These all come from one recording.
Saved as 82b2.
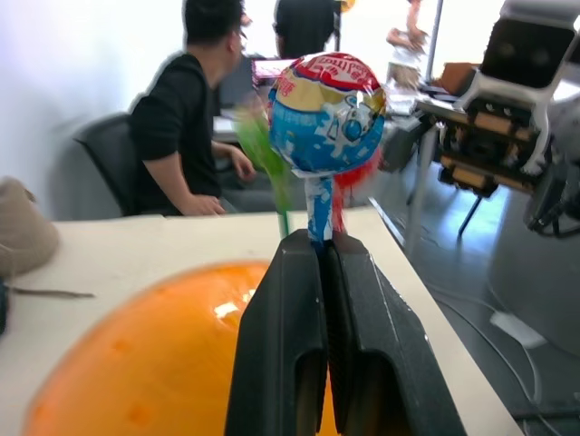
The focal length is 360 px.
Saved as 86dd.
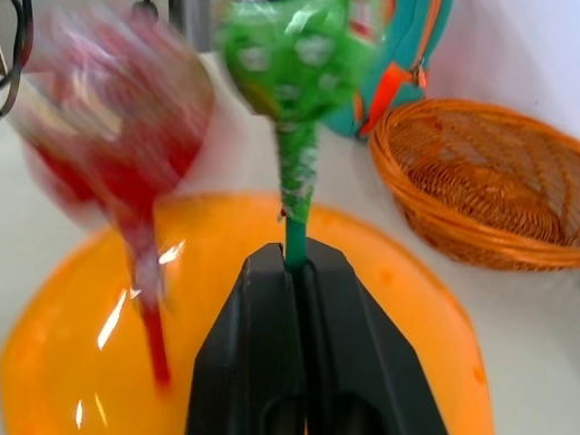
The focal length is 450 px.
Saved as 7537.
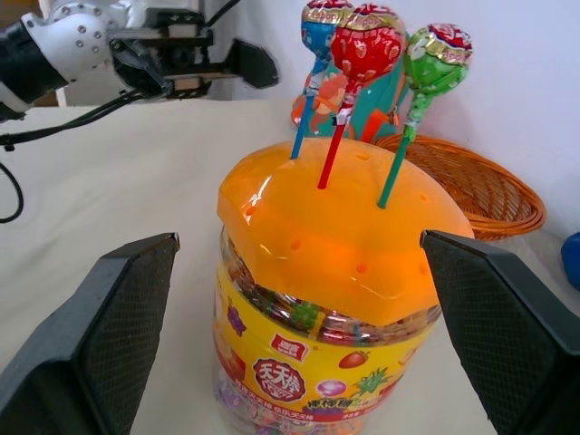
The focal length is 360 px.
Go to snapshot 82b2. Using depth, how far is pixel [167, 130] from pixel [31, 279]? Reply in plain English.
Pixel [31, 279] lies at a distance from pixel [167, 130] of about 52.6 cm.

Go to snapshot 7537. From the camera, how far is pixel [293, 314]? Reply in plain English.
Looking through the camera, pixel [293, 314] is about 16.2 cm away.

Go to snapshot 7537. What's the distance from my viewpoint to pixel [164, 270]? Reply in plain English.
Pixel [164, 270] sits 9.2 cm from the camera.

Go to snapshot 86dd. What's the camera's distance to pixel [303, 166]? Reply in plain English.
The distance between the lens and pixel [303, 166] is 8.0 cm.

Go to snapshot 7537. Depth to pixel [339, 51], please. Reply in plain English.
Seen from the camera, pixel [339, 51] lies at a depth of 14.4 cm.

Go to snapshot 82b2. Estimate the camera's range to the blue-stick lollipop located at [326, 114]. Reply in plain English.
The blue-stick lollipop located at [326, 114] lies at roughly 8.8 cm from the camera.

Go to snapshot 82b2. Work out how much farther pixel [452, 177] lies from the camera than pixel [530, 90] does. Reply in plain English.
With pixel [530, 90] set to zero depth, pixel [452, 177] sits at 4.6 cm.

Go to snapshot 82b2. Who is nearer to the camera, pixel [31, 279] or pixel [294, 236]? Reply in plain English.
From the camera's viewpoint, the closer of pixel [31, 279] and pixel [294, 236] is pixel [294, 236].

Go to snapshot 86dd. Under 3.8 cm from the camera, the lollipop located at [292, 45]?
No.

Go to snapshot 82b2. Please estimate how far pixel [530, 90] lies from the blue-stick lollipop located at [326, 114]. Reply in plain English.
The distance of pixel [530, 90] from the blue-stick lollipop located at [326, 114] is about 17.4 cm.

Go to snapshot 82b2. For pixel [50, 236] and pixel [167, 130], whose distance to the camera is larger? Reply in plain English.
As for pixel [50, 236] and pixel [167, 130], the farther away is pixel [167, 130].

